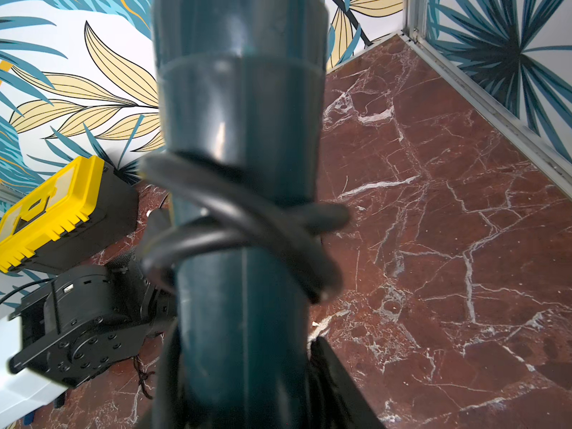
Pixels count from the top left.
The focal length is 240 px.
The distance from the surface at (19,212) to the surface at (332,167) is 81.1 centimetres.
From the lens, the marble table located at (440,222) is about 38.6 centimetres away.
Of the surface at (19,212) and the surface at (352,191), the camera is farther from the surface at (19,212).
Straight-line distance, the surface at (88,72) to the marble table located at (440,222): 75.7 centimetres.
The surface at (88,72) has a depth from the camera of 49.8 centimetres.
